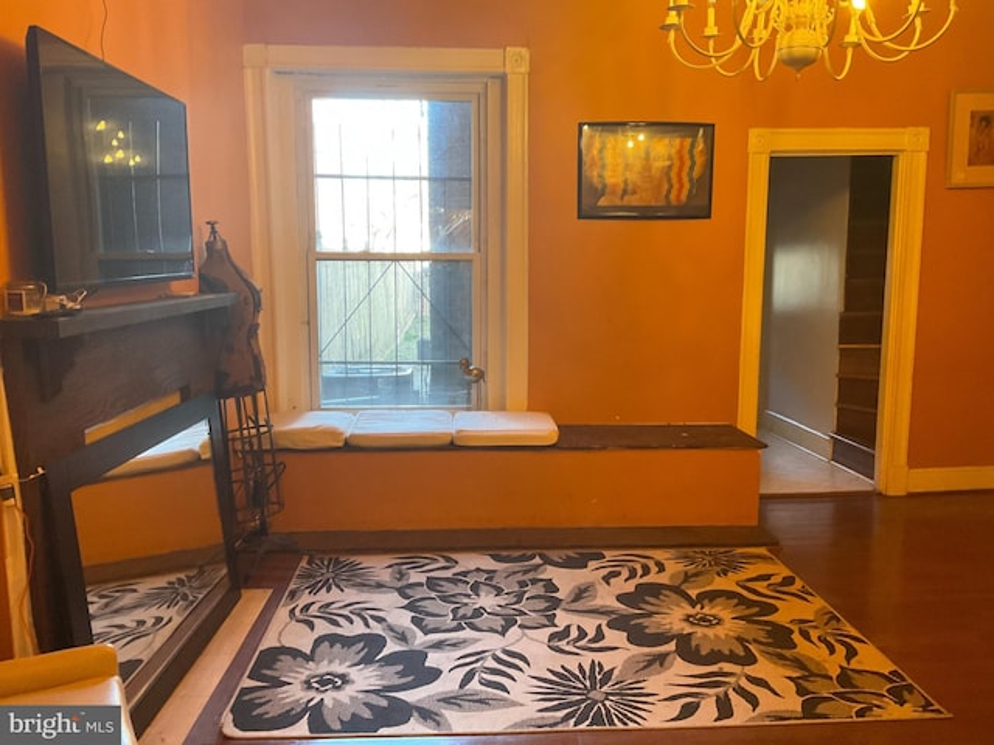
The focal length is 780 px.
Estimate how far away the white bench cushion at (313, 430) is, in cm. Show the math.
Opposite edges: (273, 429), (350, 429)
Actual size ≈ 35.9 cm
Size in the image = 350 - 273 = 77 px
Depth = focal length × actual size / size in the image = 780 × 35.9 / 77 = 363.7 cm
